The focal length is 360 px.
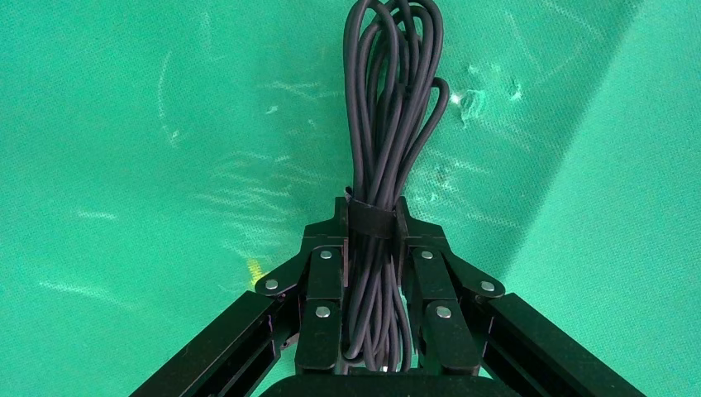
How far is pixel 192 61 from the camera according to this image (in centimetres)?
16.0

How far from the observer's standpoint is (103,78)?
0.16m

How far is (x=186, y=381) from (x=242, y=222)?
0.10 metres

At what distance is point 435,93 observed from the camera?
0.521ft

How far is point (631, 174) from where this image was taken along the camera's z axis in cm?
16.5

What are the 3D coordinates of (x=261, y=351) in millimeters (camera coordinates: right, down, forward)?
(-25, 41, 98)

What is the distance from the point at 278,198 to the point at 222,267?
0.05m

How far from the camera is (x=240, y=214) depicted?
17.3cm

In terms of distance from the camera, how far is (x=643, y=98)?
0.16 m

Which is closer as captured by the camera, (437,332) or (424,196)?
(437,332)

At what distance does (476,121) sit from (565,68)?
0.04 meters

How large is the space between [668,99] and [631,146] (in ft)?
0.08

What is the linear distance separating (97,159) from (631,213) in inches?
10.01

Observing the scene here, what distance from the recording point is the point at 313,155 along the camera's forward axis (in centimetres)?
16.7

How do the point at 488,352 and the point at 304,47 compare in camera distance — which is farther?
the point at 304,47

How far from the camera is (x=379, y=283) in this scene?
0.501ft

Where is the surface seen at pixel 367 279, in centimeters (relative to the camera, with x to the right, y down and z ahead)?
(0.7, 3.2, 15.0)

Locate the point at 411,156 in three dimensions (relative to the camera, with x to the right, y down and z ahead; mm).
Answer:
(25, -19, 148)

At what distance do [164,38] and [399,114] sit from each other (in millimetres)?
110

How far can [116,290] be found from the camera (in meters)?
0.18
